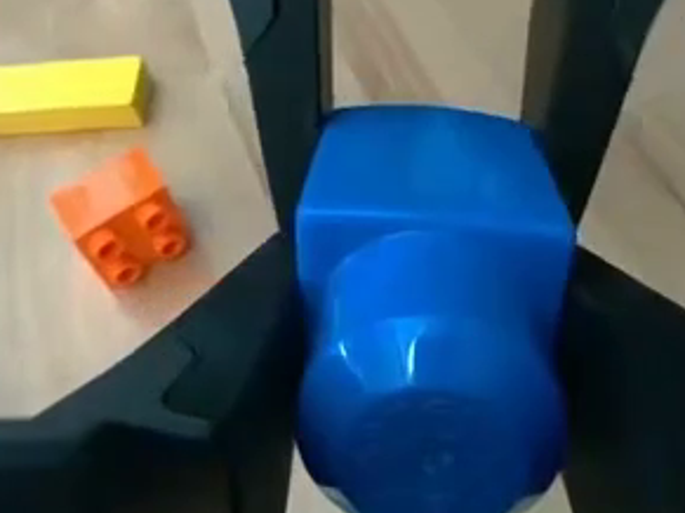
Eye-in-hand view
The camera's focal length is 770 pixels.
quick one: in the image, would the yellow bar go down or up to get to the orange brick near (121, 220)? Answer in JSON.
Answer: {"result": "down"}
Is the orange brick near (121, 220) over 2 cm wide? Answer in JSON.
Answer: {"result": true}
